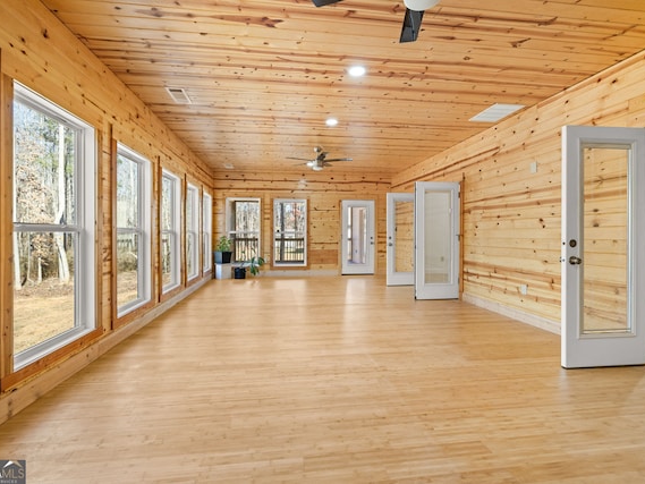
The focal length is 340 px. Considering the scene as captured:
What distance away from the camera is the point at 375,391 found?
7.66 ft

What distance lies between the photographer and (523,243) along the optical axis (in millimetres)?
4312

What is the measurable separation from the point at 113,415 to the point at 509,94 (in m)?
4.59

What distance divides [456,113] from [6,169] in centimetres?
447

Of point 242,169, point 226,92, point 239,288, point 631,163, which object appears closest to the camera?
point 631,163

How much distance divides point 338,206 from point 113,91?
20.5 feet

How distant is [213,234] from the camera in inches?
335

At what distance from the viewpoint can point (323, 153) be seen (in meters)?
5.94

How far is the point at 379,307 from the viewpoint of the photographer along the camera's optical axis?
507 centimetres

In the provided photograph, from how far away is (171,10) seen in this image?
2323 mm

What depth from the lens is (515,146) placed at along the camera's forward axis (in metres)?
4.46

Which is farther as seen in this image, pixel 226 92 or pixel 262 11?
pixel 226 92

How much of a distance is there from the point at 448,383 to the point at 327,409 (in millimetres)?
960

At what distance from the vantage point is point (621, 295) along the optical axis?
3011 millimetres

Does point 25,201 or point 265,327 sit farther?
point 265,327

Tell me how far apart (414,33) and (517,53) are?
1.47 metres

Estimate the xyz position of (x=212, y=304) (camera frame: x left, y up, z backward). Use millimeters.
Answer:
(1689, -957, -5224)

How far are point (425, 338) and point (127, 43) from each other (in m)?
3.79

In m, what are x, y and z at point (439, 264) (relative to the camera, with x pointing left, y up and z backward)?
(-2.01, -0.39, -5.94)

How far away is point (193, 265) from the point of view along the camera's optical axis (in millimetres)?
6832

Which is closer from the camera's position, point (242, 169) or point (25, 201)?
point (25, 201)

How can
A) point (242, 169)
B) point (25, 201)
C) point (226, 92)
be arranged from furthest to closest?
point (242, 169), point (226, 92), point (25, 201)

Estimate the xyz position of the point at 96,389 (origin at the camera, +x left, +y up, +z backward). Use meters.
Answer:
(1.56, -1.02, -2.34)
